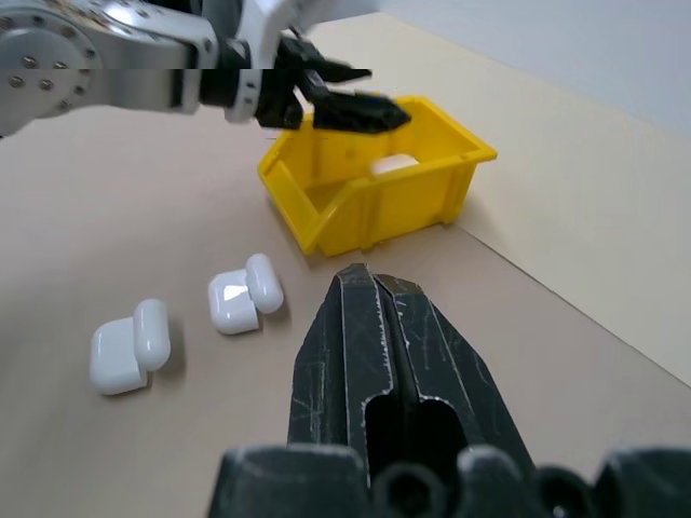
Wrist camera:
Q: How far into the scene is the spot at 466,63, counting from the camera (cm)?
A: 73.1cm.
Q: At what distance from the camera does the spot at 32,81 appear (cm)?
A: 21.5cm.
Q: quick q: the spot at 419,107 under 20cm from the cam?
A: Nope.
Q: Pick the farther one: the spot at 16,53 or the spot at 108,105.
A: The spot at 108,105.
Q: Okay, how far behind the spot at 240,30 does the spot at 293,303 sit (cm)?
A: 5.6cm.
